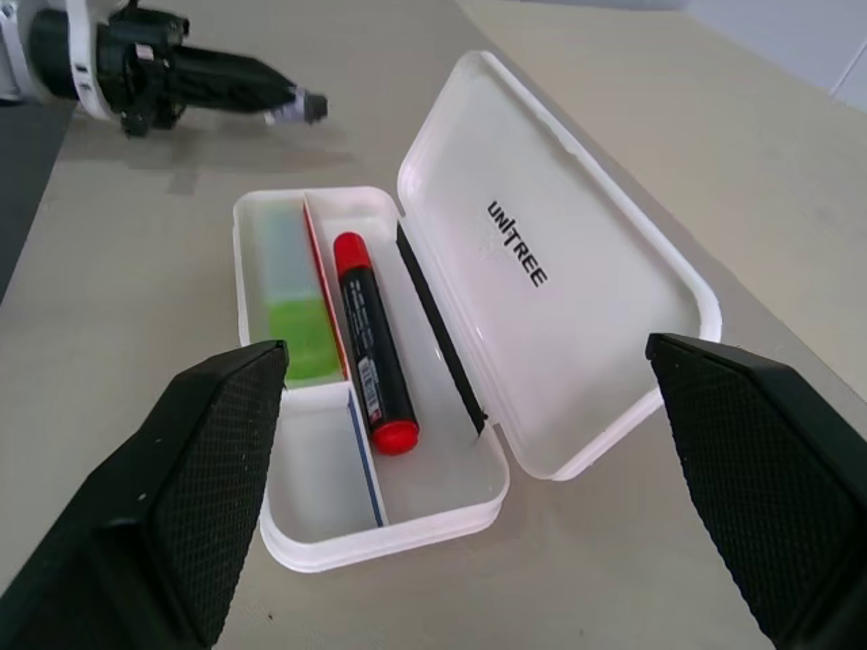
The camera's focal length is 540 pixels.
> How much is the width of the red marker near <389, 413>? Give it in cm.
Approximately 1.7 cm.
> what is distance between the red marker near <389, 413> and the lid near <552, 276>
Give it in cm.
Estimated: 7.6 cm.
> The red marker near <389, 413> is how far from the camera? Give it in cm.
Around 19.2 cm.
